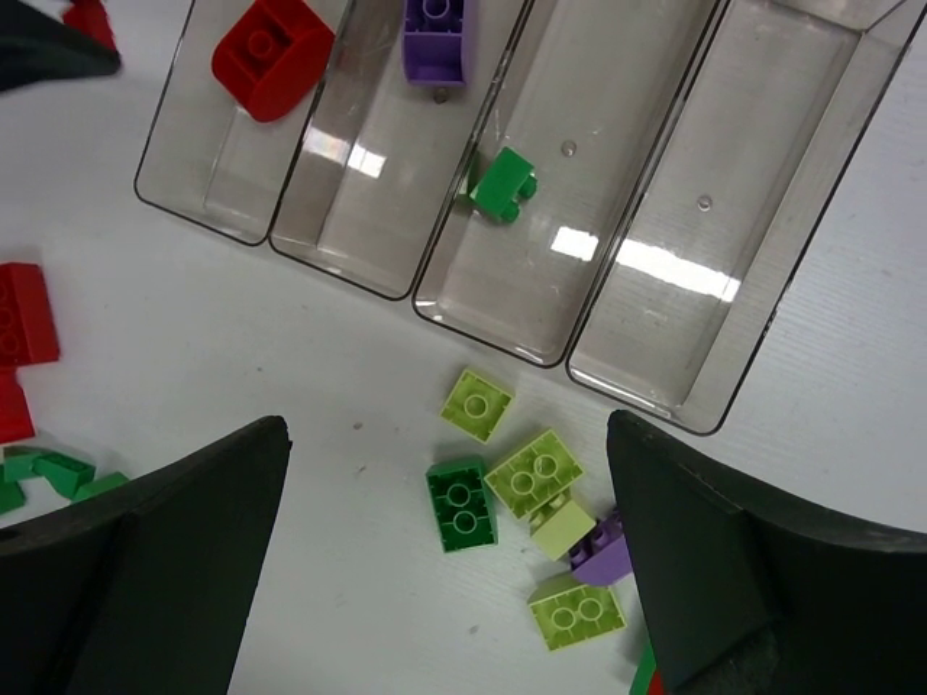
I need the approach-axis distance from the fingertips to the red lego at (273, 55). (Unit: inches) 8.9in
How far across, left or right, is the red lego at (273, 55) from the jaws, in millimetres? left 94mm
